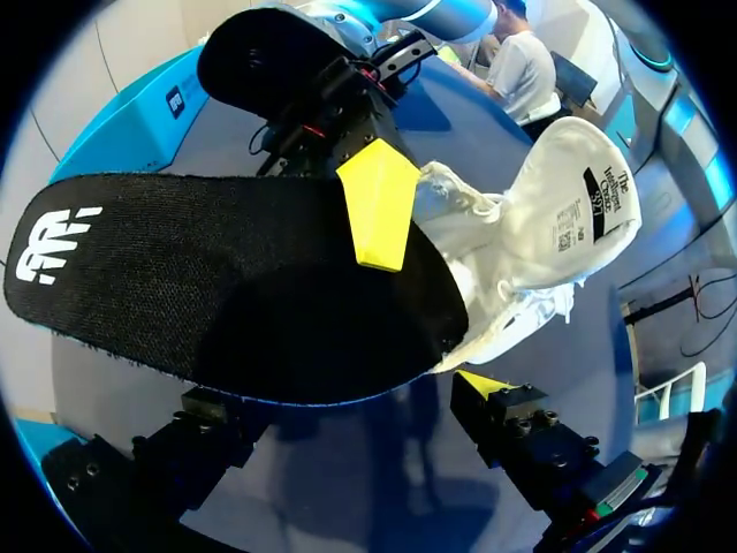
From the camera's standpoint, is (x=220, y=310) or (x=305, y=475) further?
(x=305, y=475)

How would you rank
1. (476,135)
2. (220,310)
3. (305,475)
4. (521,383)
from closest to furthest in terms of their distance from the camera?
(220,310) < (305,475) < (521,383) < (476,135)

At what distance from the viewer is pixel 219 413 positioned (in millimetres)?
56

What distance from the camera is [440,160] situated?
0.894 feet

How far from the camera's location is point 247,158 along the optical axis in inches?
10.09

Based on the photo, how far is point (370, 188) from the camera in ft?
0.226

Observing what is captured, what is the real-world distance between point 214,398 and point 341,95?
0.417 ft

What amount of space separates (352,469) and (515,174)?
0.404 metres

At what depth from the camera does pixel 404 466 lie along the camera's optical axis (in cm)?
15.0

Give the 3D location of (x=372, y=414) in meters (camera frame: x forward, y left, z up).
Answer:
(0.166, -0.005, -0.100)

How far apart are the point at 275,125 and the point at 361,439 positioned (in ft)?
0.727

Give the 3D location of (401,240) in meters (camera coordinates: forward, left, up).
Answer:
(0.074, -0.011, 0.013)

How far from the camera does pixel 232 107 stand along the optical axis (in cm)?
31.5

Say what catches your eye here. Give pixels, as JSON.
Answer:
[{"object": "label", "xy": [593, 199]}]

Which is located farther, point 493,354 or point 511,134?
point 511,134

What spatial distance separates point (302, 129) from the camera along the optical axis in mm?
105

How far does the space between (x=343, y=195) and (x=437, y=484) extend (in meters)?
0.217

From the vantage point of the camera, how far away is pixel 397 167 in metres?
0.070
